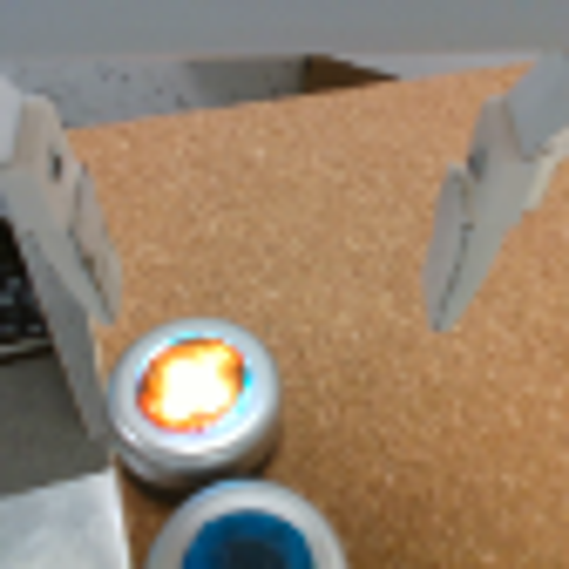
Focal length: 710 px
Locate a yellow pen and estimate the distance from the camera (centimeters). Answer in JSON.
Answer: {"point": null, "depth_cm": null}
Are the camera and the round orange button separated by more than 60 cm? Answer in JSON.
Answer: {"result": false}
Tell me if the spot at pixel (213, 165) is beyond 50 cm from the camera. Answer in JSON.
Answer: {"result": false}
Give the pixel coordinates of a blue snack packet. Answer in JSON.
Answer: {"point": null}
